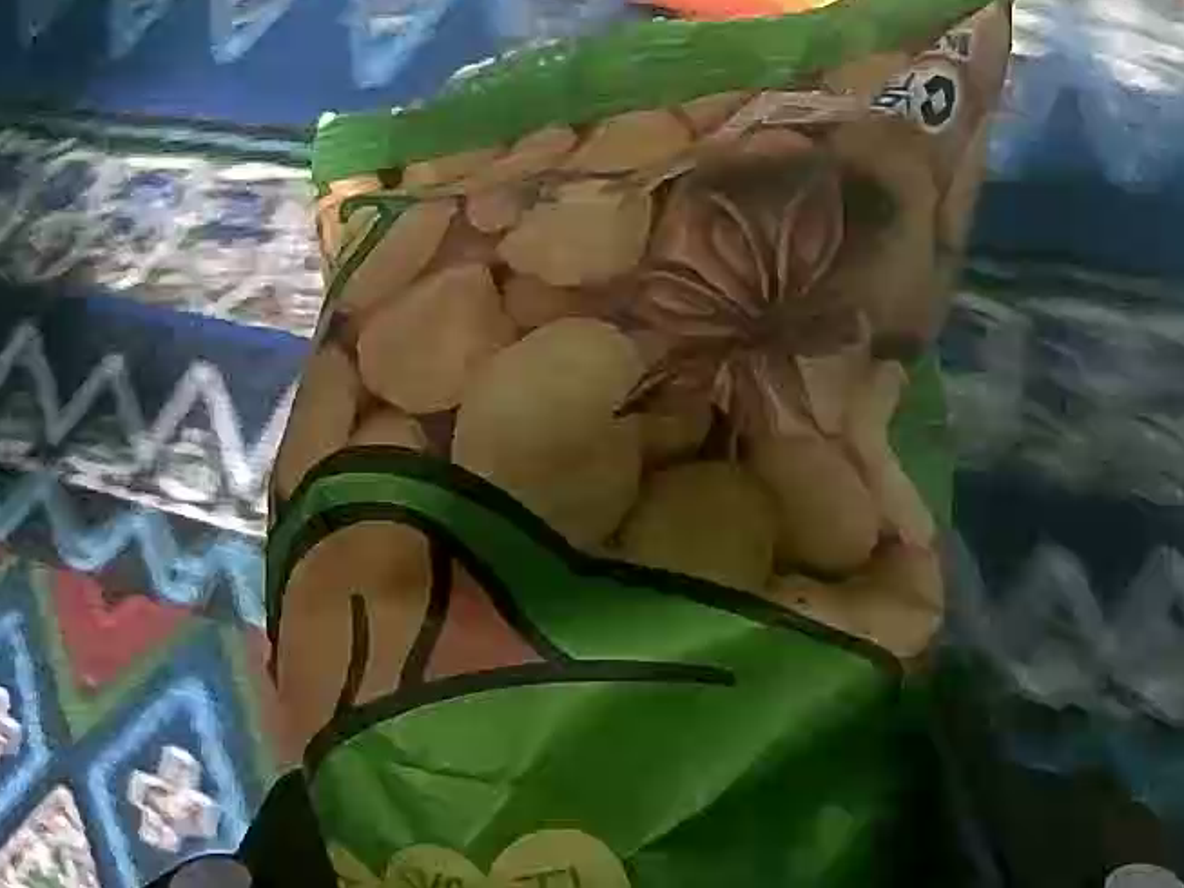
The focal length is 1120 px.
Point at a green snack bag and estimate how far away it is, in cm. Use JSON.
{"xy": [610, 479], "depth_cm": 8.5}
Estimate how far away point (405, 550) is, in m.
0.083
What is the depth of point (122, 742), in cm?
18.3
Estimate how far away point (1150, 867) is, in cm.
7.9
